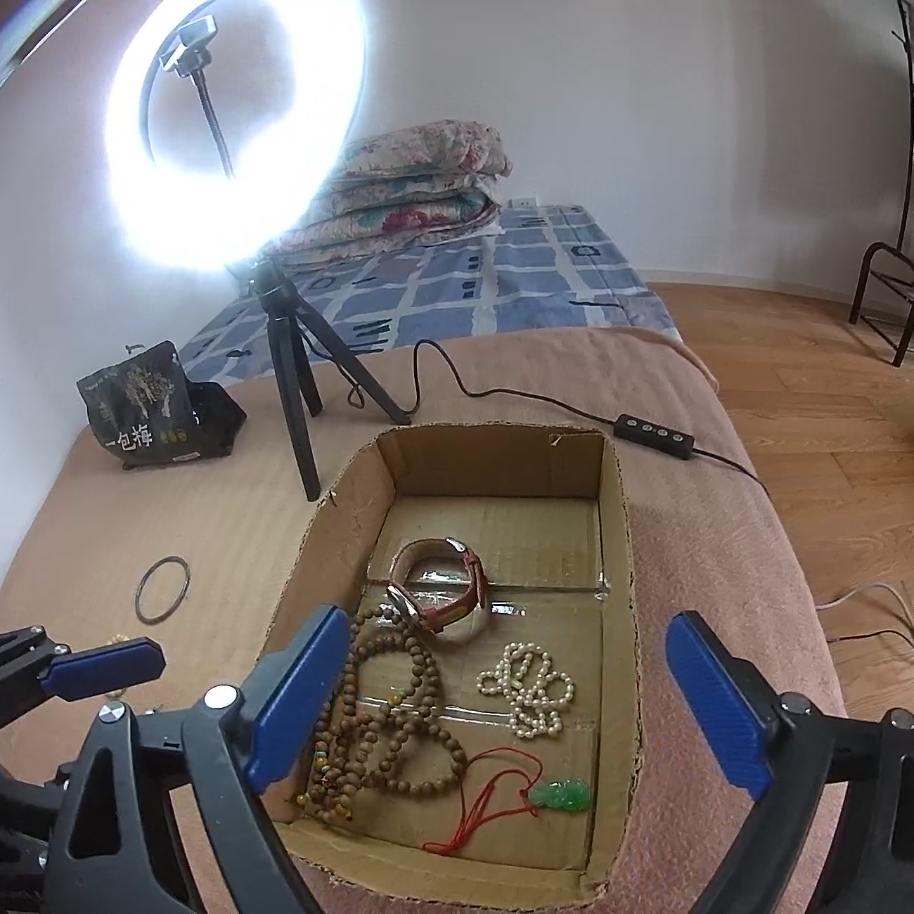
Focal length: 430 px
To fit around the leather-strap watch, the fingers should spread 5.7cm.
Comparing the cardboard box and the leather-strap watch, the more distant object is the cardboard box.
